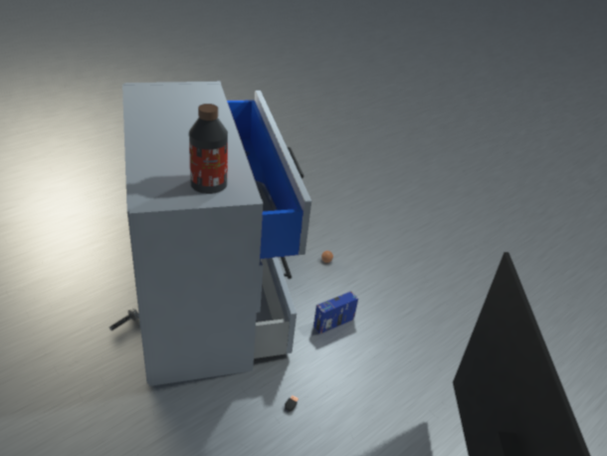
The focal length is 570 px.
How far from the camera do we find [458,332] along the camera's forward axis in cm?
128.6

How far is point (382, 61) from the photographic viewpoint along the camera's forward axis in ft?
8.505

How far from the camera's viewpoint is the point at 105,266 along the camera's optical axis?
135.0 cm

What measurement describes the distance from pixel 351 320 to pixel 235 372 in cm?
29.5

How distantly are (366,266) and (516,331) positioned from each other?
26.10 inches

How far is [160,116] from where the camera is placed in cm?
110.1

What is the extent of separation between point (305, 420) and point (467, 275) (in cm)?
60.8

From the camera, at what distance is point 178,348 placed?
41.50 inches

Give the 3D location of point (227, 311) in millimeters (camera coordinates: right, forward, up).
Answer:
(-137, 1027, -149)

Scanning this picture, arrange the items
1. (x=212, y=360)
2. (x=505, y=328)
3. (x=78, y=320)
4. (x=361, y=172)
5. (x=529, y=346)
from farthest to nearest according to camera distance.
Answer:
(x=361, y=172) > (x=78, y=320) > (x=212, y=360) > (x=505, y=328) > (x=529, y=346)

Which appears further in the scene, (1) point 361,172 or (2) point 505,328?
(1) point 361,172

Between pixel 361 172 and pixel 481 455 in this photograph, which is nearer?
pixel 481 455

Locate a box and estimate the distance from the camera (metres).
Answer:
[335,312], 1.226 metres

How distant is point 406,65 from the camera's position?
8.466 feet

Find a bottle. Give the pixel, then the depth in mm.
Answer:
(208, 151), 863 mm

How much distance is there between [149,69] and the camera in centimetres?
228.1

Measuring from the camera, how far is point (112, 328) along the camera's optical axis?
118.0 cm

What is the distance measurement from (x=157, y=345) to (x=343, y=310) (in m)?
0.408

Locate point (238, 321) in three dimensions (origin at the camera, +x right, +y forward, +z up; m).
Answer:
(-0.120, 1.050, -0.171)
